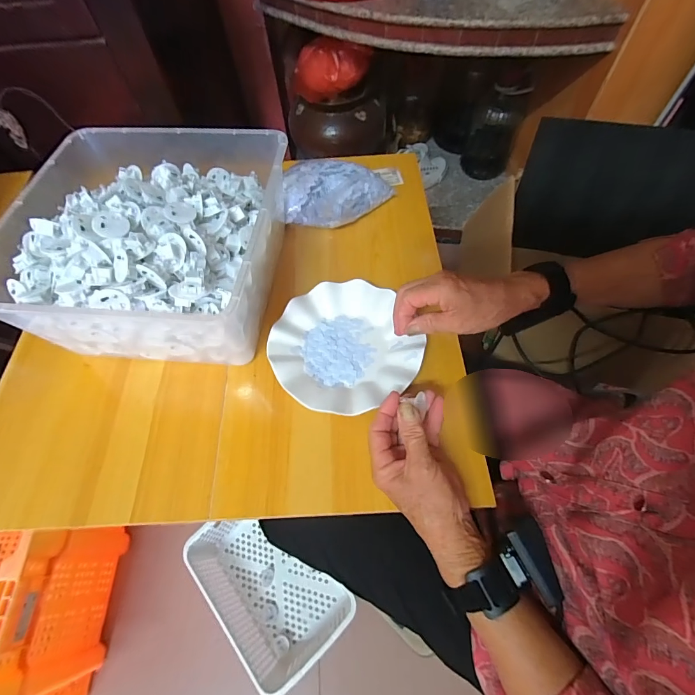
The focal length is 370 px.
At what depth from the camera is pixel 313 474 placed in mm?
396

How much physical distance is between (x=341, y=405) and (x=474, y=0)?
92.5cm

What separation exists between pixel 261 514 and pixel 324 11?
1.038 meters

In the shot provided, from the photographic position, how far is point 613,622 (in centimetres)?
26.8

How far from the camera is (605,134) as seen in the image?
606 millimetres

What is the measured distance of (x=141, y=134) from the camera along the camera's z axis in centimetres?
49.2

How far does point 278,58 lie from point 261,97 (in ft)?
0.408

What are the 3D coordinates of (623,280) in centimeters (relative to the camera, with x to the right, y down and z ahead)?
(28.1, -6.8, 37.1)

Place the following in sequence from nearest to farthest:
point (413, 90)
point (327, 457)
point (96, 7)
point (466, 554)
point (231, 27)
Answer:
1. point (466, 554)
2. point (327, 457)
3. point (96, 7)
4. point (231, 27)
5. point (413, 90)

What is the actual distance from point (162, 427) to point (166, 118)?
23.09 inches

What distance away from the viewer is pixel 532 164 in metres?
0.669

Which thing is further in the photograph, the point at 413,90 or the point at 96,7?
the point at 413,90

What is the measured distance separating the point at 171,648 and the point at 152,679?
5.4cm

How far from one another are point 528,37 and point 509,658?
3.331ft

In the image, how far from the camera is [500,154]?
119.1 centimetres

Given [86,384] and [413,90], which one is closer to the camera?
[86,384]

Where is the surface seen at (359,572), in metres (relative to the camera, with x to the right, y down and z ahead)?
(0.014, 0.272, 0.443)

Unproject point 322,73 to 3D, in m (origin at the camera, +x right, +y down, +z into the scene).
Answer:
(-0.067, -0.754, 1.003)

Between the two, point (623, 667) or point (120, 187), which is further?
point (120, 187)

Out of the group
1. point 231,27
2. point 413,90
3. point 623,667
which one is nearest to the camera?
point 623,667

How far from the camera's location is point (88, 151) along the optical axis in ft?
1.647

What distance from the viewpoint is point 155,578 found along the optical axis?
0.804 metres

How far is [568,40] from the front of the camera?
2.429 ft
